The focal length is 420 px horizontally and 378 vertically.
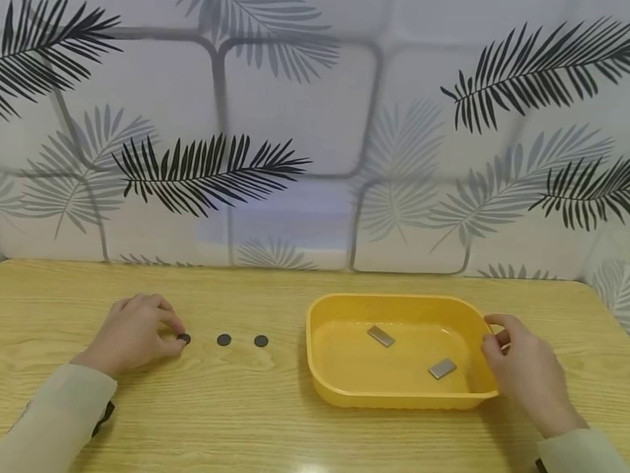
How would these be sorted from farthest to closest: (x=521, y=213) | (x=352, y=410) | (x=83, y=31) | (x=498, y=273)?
(x=498, y=273)
(x=521, y=213)
(x=352, y=410)
(x=83, y=31)

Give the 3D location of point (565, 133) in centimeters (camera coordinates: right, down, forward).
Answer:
(32.3, -14.7, 55.4)

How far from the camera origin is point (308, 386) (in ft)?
1.764

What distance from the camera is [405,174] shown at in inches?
23.44

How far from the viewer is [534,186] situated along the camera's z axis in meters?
0.617

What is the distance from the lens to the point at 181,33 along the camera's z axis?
1.512 feet

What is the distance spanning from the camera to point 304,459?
1.537 ft

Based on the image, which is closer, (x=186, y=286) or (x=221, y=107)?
(x=221, y=107)

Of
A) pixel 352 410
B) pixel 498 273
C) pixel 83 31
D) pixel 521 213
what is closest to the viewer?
pixel 83 31

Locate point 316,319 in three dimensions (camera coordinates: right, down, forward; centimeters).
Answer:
(0.1, 13.3, 60.4)

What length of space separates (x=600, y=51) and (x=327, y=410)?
55.8 centimetres

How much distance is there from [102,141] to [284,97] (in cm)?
25.2

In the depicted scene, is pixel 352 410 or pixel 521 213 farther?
pixel 521 213

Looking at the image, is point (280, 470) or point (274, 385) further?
point (274, 385)

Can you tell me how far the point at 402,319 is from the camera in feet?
2.025

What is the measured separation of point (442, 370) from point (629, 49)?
18.69 inches

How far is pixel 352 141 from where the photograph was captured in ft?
1.840

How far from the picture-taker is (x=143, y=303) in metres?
0.538

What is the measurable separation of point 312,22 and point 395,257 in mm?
399

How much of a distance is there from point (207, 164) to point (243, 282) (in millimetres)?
220

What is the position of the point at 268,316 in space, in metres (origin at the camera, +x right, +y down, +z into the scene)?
(-0.070, 0.132, 0.623)

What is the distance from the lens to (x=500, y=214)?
2.140 ft

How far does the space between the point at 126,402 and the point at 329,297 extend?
30.3 centimetres
